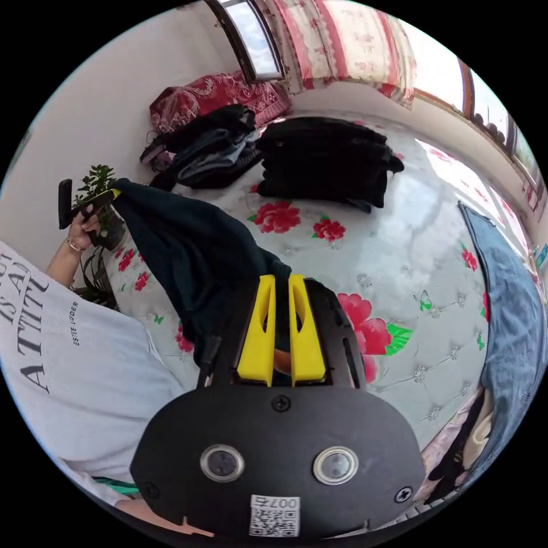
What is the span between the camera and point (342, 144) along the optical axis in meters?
0.326

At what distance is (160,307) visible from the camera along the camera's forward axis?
475 mm

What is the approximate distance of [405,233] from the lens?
0.402 meters

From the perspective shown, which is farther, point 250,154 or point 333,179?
point 250,154

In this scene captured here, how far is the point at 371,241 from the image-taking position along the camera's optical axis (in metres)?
0.414

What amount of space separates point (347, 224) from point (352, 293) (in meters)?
0.231

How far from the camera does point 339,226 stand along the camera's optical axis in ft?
1.506

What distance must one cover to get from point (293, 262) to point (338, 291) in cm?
14.4

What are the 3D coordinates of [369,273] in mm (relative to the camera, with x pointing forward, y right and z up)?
(378, 249, 15)

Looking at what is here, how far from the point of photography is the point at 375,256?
0.394 meters

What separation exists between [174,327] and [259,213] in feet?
1.579

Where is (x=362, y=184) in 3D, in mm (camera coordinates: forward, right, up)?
(394, 268, 289)

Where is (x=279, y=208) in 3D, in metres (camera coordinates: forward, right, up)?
(0.545, 0.020, 0.256)

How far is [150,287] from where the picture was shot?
0.529 m

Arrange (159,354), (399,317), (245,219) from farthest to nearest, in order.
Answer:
(245,219) → (159,354) → (399,317)

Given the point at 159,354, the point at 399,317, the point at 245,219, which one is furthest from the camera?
the point at 245,219

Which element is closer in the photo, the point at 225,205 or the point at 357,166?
the point at 357,166

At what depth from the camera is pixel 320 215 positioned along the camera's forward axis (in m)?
0.493

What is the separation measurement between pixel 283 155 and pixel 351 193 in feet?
0.813

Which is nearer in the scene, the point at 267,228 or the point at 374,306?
the point at 374,306

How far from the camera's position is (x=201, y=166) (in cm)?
57.9

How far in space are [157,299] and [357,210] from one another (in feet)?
2.539

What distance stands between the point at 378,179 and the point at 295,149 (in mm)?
268
